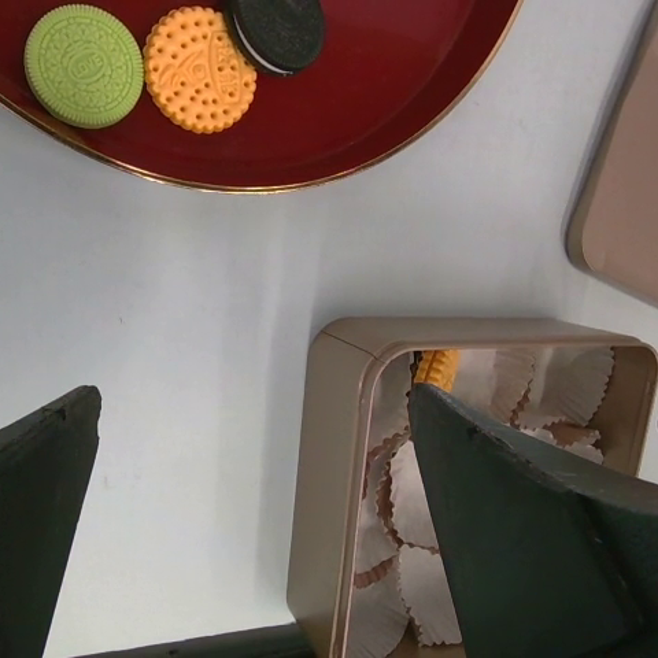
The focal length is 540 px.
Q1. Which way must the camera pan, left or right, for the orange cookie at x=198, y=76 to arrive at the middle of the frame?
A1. left

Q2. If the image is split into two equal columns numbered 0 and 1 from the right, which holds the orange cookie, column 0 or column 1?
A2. column 1

